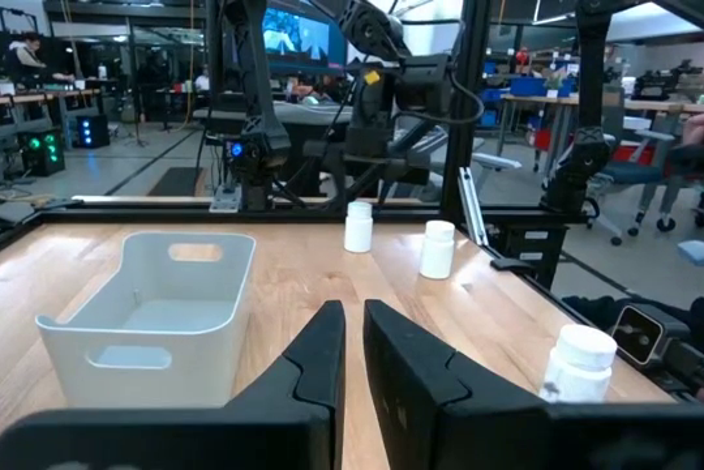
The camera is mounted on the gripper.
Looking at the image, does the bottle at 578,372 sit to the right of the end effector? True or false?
True.
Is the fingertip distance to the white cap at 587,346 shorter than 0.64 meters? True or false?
True.
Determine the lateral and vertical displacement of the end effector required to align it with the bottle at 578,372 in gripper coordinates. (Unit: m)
Right by 0.174 meters / down by 0.130 meters.
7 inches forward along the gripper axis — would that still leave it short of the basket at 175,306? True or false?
True.
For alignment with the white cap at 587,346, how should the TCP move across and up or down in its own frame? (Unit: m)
Right by 0.177 meters / down by 0.110 meters.
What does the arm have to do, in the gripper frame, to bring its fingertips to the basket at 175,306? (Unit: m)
Left by 0.165 meters / down by 0.178 meters / forward by 0.326 meters.
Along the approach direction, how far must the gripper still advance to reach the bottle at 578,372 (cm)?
14.5 centimeters.
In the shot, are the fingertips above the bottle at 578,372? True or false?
True.
